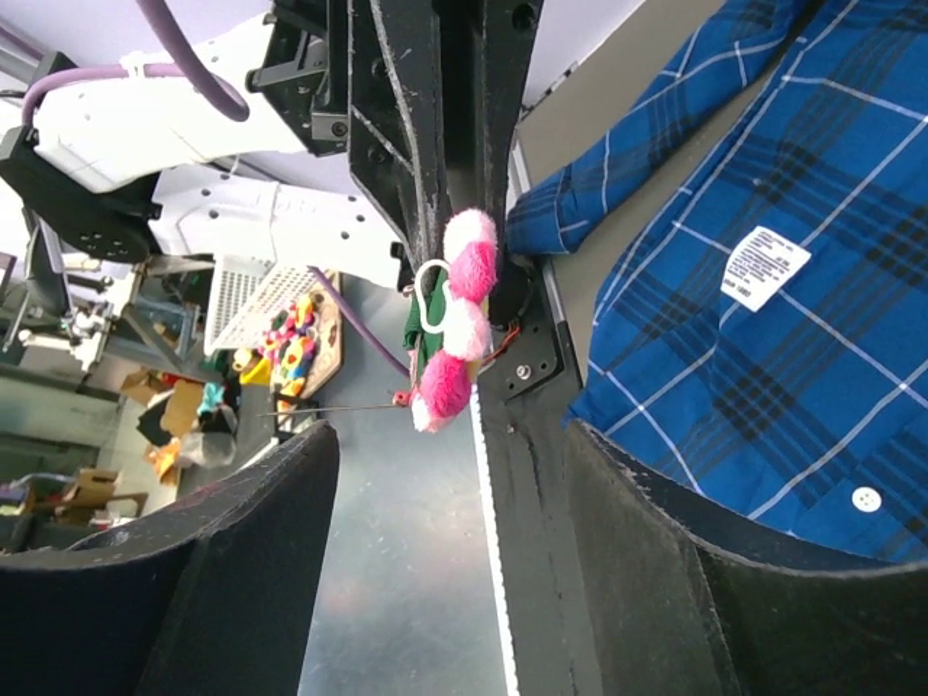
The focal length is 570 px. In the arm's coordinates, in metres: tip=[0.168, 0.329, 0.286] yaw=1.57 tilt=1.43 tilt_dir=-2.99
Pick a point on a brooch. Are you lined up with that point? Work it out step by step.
Brooch: pixel (457, 321)
Spot straight below the gripper: (449, 429)
Gap right in the picture ~ 0.016 m
Gap up in the picture ~ 0.021 m
Picture right, in the arm's axes = (cos(yaw), sin(yaw)) = (cos(1.57), sin(1.57)) = (0.001, 1.000)
Picture up, in the arm's axes = (-sin(yaw), cos(yaw)) = (-1.000, 0.001)
Move = gap right * picture right + gap up * picture up = 0.016 * (0.001, 1.000) + 0.021 * (-1.000, 0.001) = (-0.021, 0.016) m
Target = tip + move = (0.168, 0.329) + (-0.021, 0.016) = (0.147, 0.345) m
Length of the move = sqrt((-0.021)**2 + 0.016**2) = 0.026 m
Lined up (within 0.02 m)? 0.026 >= 0.02, so no
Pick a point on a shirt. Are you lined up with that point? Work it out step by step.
Shirt: pixel (785, 348)
Spot straight below the gripper: (449, 429)
Gap right in the picture ~ 0.017 m
Gap up in the picture ~ 0.119 m
Picture right, in the arm's axes = (cos(yaw), sin(yaw)) = (cos(1.57), sin(1.57)) = (0.001, 1.000)
Picture up, in the arm's axes = (-sin(yaw), cos(yaw)) = (-1.000, 0.001)
Move = gap right * picture right + gap up * picture up = 0.017 * (0.001, 1.000) + 0.119 * (-1.000, 0.001) = (-0.119, 0.017) m
Target = tip + move = (0.168, 0.329) + (-0.119, 0.017) = (0.049, 0.346) m
Length of the move = sqrt((-0.119)**2 + 0.017**2) = 0.120 m
Lined up (within 0.02 m)? 0.120 >= 0.02, so no
